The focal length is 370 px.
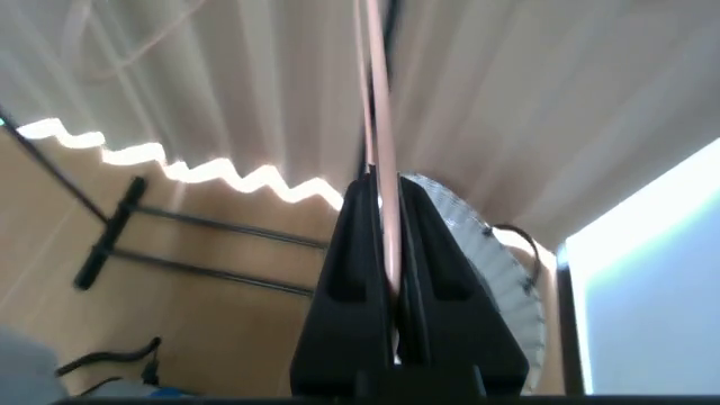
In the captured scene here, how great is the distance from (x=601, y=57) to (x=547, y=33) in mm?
120

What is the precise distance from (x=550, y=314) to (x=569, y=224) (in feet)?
0.935

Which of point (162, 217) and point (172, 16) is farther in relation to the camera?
point (162, 217)

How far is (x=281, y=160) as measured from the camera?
1.195 meters

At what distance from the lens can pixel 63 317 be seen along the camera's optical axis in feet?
3.243

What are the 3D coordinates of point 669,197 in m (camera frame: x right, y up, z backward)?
(0.716, 0.013, -0.836)

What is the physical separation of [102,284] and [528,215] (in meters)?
1.283

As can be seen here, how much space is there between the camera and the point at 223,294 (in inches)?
41.63

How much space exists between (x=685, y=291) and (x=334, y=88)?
2.977 feet

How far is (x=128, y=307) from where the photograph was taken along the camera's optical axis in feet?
3.337

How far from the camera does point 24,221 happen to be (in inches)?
42.89

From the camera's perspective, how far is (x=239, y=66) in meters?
0.903

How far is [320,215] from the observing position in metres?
1.201

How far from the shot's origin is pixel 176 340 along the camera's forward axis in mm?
993

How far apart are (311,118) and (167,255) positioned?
0.593 metres

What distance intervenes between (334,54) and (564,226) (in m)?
0.852

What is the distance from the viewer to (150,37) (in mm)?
855

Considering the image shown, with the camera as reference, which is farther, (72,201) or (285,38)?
(72,201)

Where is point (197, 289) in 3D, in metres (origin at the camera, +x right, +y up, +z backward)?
(-0.465, -0.250, -1.056)

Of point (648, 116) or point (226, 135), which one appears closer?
point (648, 116)

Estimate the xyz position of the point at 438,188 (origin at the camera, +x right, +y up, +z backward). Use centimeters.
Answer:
(18.3, 3.4, -84.2)
